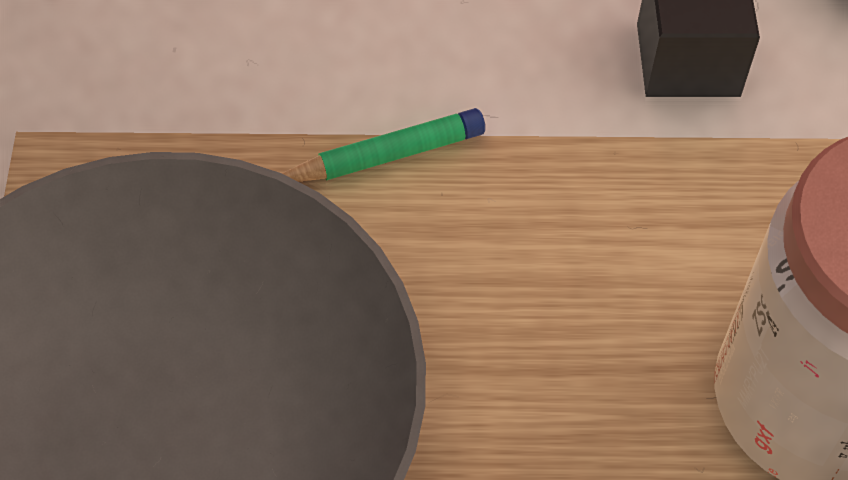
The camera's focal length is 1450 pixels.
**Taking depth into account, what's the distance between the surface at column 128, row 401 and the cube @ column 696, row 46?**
The distance is about 24.9 centimeters.

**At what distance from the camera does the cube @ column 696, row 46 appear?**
It's about 55.5 centimeters away.

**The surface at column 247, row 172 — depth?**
51.0 centimeters from the camera.

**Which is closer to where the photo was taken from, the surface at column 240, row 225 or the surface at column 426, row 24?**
the surface at column 240, row 225

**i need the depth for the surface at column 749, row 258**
Its depth is about 54.1 centimeters.

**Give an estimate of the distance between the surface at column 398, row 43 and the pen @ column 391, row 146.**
6.1 centimeters

